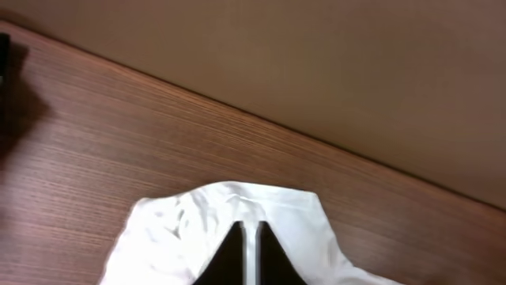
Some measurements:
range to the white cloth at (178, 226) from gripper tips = 19cm.
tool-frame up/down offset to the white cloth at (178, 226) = Down: 12cm.
